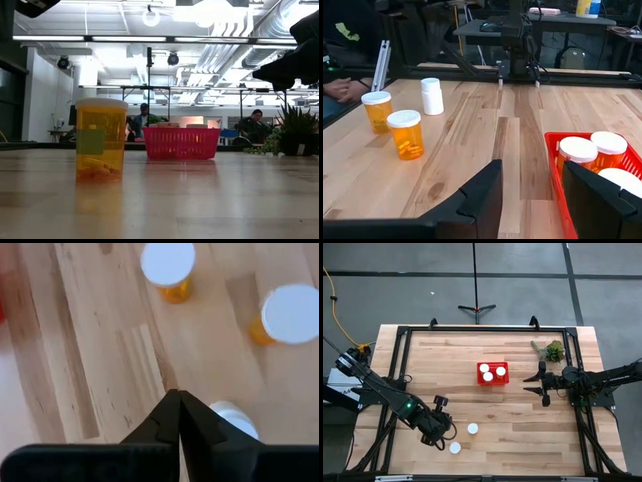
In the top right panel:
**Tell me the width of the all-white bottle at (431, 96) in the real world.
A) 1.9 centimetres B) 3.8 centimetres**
B)

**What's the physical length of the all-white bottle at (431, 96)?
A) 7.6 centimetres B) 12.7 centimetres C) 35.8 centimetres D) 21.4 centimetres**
A)

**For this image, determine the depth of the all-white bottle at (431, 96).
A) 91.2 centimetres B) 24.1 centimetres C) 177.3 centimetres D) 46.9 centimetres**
D)

